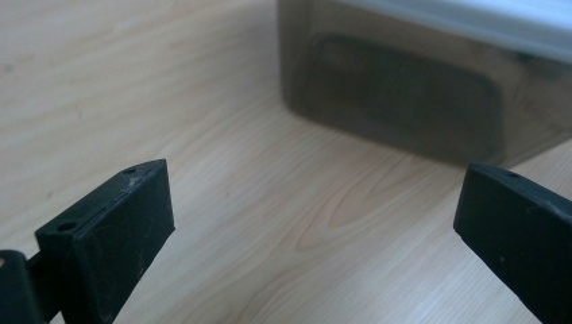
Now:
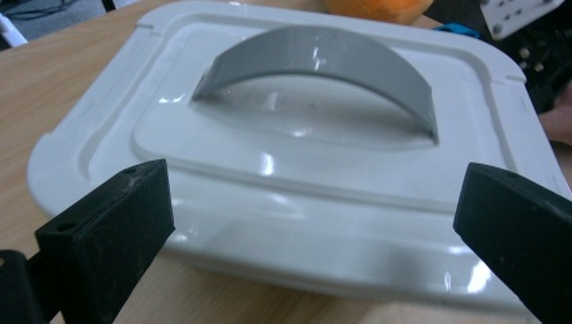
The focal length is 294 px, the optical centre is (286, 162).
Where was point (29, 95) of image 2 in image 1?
out of view
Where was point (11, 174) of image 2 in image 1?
[130, 27]
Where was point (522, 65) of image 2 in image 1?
out of view
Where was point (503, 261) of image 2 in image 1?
on the gripper
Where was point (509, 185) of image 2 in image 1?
on the gripper
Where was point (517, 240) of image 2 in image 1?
on the gripper
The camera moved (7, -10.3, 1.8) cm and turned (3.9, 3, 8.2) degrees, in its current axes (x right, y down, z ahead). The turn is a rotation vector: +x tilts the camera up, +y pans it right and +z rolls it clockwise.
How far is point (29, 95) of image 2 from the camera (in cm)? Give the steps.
Match in image 1: out of view, so can't triangulate
Depth by eye ~ 33.3 cm
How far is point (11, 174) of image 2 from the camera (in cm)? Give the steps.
Match in image 1: (130, 27)
Lens distortion: small
Corrected for the turn = (130, 27) rotated by (-3.9, -3, -8.2) degrees = (98, 71)
Parallax in y = 71 - 174 = -103 px
Pixels from centre = 71 - 162 = -91 px
Depth = (focal length * move down - pixels from centre * move ahead) / parallax = (294 * (-10.3) - (-91) * 1.8) / (-103) = (-3028.2 - (-163.8)) / (-103) = -2864.4 / (-103) = 27.8 cm
